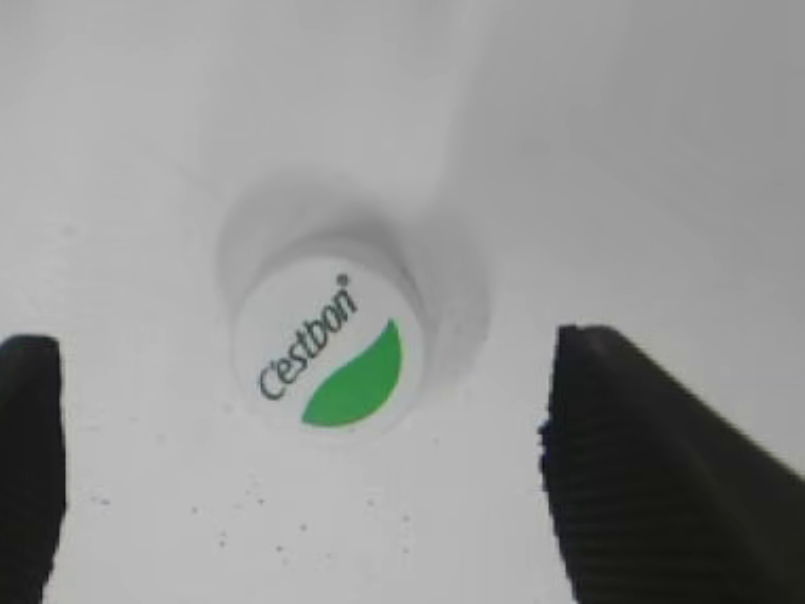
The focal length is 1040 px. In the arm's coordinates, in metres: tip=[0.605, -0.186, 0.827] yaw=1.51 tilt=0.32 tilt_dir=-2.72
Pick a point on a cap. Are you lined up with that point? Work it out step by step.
Cap: at (331, 340)
Spot straight below the gripper: (337, 335)
Offset right in the picture: about -0.001 m
Offset up in the picture: about -0.001 m
Picture right, in the arm's axes = (cos(yaw), sin(yaw)) = (cos(1.51), sin(1.51)) = (0.061, 0.998)
Picture up, in the arm's axes = (-sin(yaw), cos(yaw)) = (-0.998, 0.061)
Move = offset right * picture right + offset up * picture up = -0.001 * (0.061, 0.998) + (-0.001) * (-0.998, 0.061) = (0.001, -0.001) m
Target = tip + move = (0.605, -0.186) + (0.001, -0.001) = (0.606, -0.187) m
Length of the move = sqrt(0.001^2 + (-0.001)^2) = 0.001 m
Lined up (within 0.02 m)? 0.001 < 0.02, so yes
